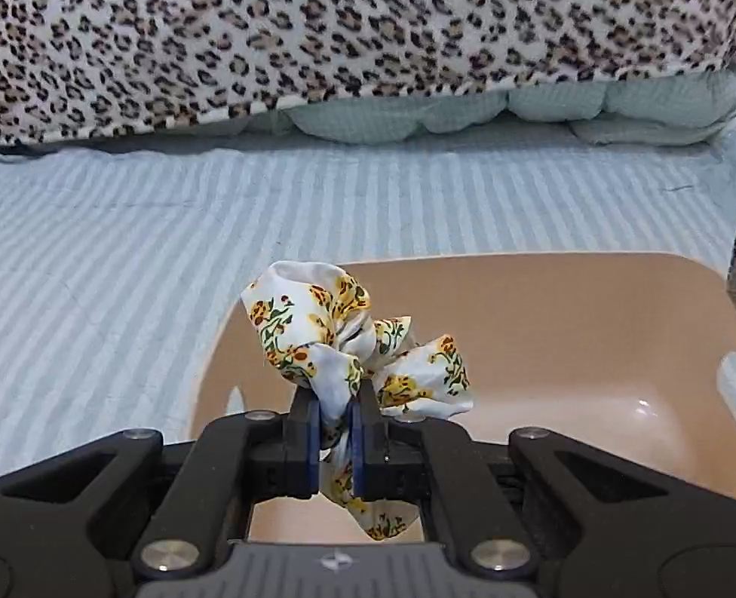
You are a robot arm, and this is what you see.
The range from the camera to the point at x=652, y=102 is 67.3 centimeters.
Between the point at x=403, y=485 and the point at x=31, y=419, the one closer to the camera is the point at x=403, y=485.
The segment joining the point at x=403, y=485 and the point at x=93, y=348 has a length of 37.8 centimeters.
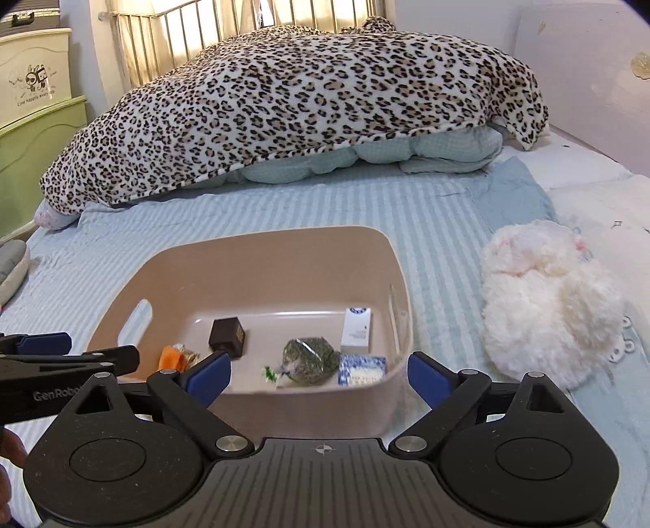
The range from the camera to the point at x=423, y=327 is 34.4 centimeters.
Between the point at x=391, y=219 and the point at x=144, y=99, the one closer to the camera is the point at x=391, y=219.
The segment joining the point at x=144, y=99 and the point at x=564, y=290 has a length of 100.7 centimeters.
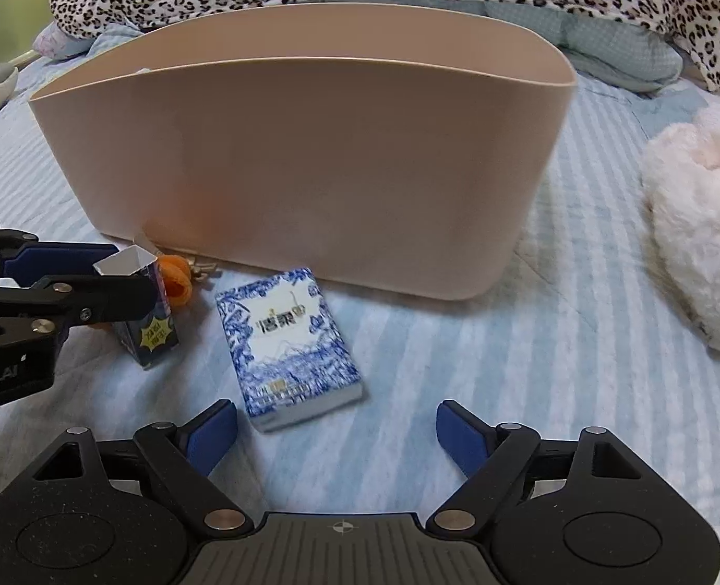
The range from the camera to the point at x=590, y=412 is 15.5 centimeters.
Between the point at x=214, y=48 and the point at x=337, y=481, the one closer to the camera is the point at x=337, y=481.
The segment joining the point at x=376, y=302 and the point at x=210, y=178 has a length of 10.0 centimeters.
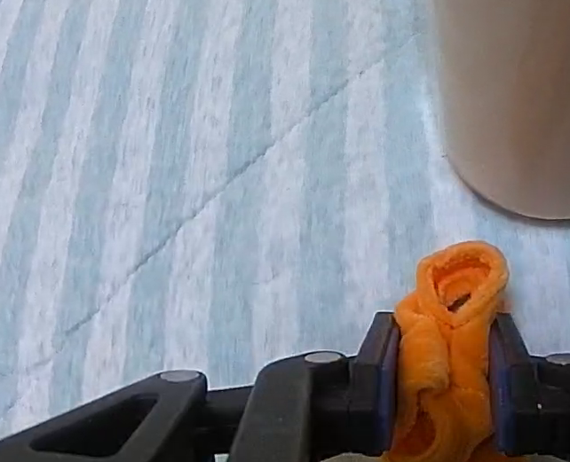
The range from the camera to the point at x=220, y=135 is 20.3 centimeters.
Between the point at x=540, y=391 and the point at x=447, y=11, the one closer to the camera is the point at x=540, y=391.
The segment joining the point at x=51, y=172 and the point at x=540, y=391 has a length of 16.6 centimeters.
